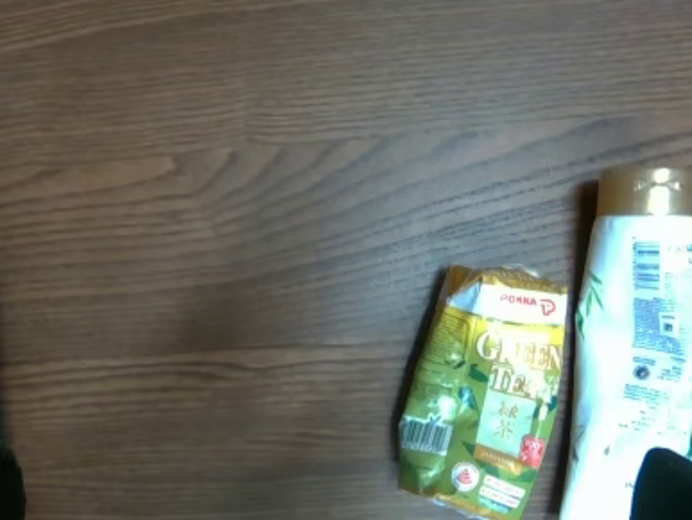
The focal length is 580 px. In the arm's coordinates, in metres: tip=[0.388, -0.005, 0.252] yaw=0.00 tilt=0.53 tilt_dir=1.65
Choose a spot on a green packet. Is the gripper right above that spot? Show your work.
Green packet: at (477, 422)
Where the gripper would land: (333, 362)
Offset right in the image ≈ 0.078 m
Offset up in the image ≈ -0.028 m
Image right, in the arm's axes = (cos(yaw), sin(yaw)) = (cos(0.00), sin(0.00)) = (1.000, 0.000)
Image up, in the arm's axes = (-sin(yaw), cos(yaw)) = (0.000, 1.000)
Move = offset right · image right + offset up · image up = 0.078 · (1.000, 0.000) + (-0.028) · (0.000, 1.000) = (0.078, -0.028) m
Goal = tip + move = (0.388, -0.005) + (0.078, -0.028) = (0.466, -0.033) m
Length of the move = √(0.078² + (-0.028)²) = 0.083 m
Lined up (within 0.02 m)? 0.083 ≥ 0.02, so no
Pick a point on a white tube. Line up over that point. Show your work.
White tube: at (635, 318)
Where the gripper would land: (333, 362)
Offset right in the image ≈ 0.162 m
Offset up in the image ≈ 0.029 m
Image right, in the arm's axes = (cos(yaw), sin(yaw)) = (cos(0.00), sin(0.00)) = (1.000, 0.000)
Image up, in the arm's axes = (-sin(yaw), cos(yaw)) = (0.000, 1.000)
Move = offset right · image right + offset up · image up = 0.162 · (1.000, 0.000) + 0.029 · (0.000, 1.000) = (0.162, 0.029) m
Goal = tip + move = (0.388, -0.005) + (0.162, 0.029) = (0.550, 0.024) m
Length of the move = √(0.162² + 0.029²) = 0.165 m
Lined up to begin with (within 0.02 m)? 0.165 ≥ 0.02, so no
